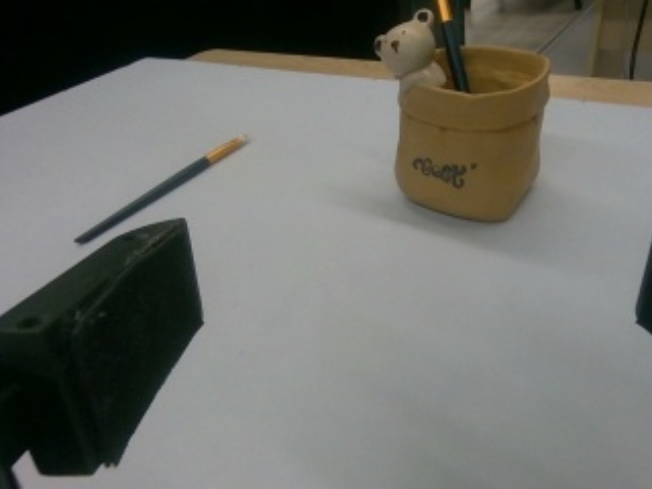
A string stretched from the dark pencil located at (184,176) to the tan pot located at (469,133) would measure 23.0cm.
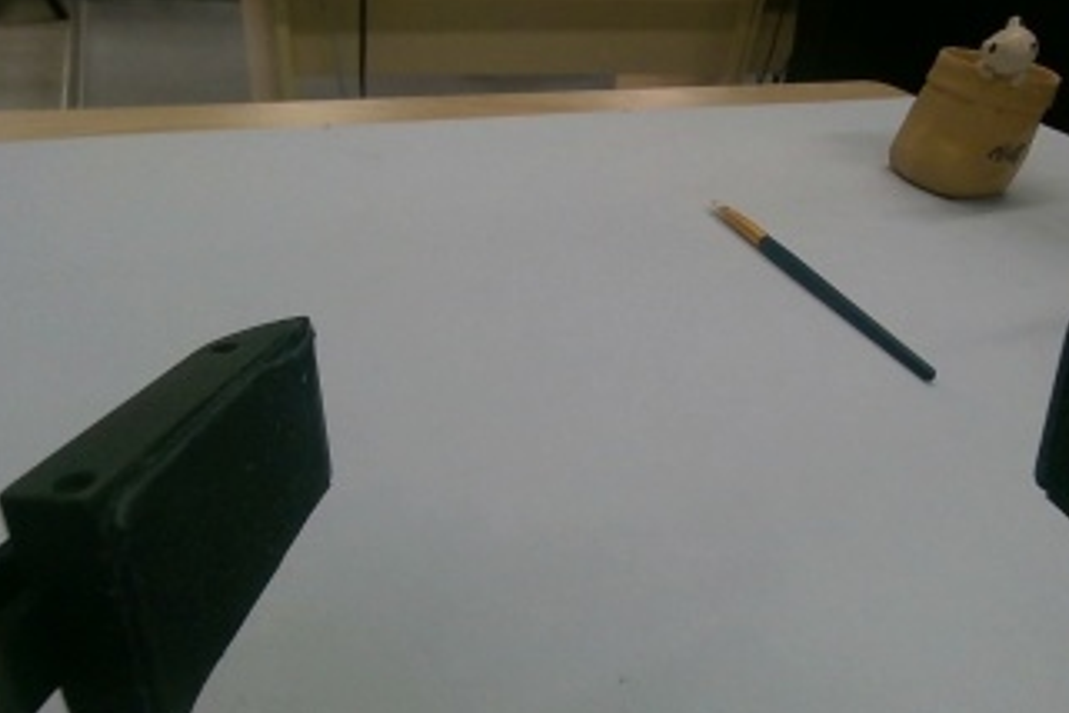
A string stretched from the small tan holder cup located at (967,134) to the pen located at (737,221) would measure 17.6cm.
